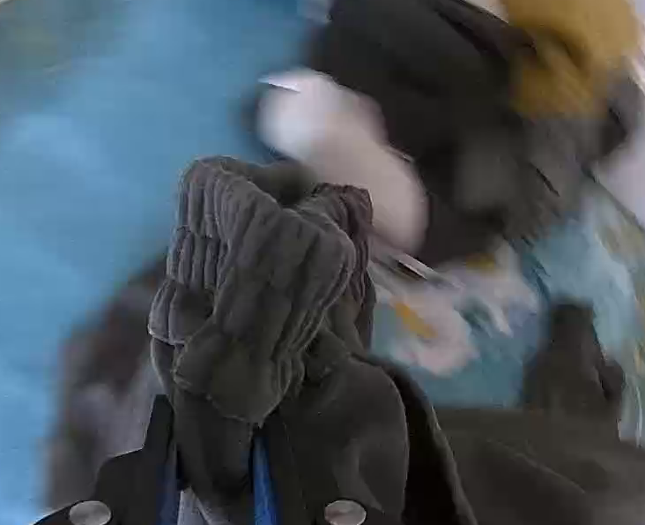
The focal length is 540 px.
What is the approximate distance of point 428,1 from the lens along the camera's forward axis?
307mm

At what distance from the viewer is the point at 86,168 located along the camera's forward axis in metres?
0.336

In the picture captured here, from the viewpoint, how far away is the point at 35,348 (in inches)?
11.51

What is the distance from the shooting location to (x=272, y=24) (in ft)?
1.367

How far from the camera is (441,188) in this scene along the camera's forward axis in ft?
1.198

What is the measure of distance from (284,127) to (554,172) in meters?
0.201

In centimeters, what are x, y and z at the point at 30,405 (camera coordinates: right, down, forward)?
(-17.2, 8.8, 28.2)

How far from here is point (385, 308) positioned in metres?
0.404

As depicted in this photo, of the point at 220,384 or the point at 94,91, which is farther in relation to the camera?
the point at 94,91

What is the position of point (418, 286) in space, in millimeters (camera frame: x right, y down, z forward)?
(77, 19, 423)

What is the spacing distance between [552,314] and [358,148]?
267 mm

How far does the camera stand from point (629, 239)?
0.567 metres

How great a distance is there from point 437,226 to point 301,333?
27.5 cm

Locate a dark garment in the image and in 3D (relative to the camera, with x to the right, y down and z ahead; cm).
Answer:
[259, 300], at (-1.3, 0.8, 11.1)

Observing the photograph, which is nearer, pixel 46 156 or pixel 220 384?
pixel 220 384

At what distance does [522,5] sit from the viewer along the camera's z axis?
306 millimetres

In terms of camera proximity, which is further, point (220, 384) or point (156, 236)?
point (156, 236)

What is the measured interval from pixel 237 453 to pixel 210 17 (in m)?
0.378
